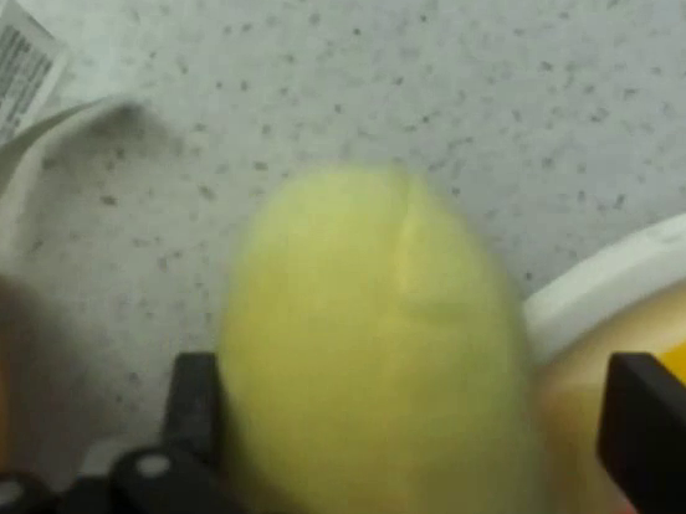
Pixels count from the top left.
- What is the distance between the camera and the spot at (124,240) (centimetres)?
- 17.9cm
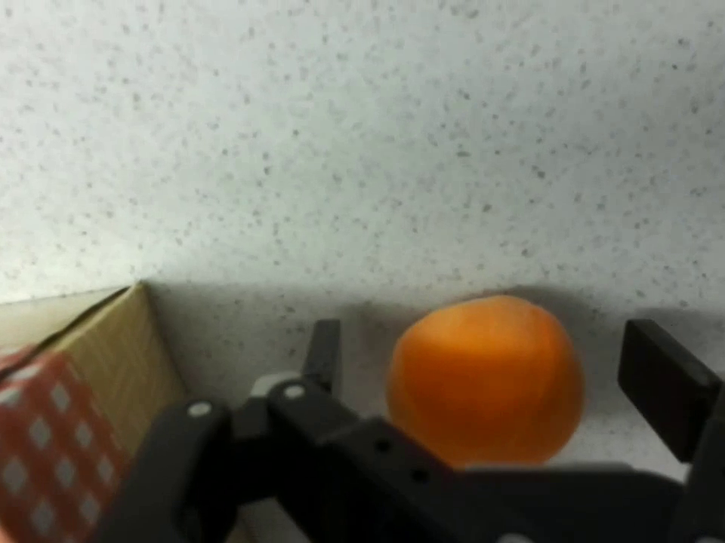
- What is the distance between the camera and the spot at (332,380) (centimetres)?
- 13.5cm
